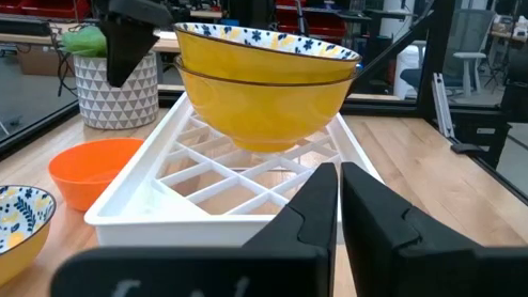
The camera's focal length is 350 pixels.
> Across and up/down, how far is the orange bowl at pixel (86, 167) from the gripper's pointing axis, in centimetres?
Left: 29.0 centimetres, then down: 14.5 centimetres.
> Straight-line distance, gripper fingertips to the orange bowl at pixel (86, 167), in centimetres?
43.3 centimetres.
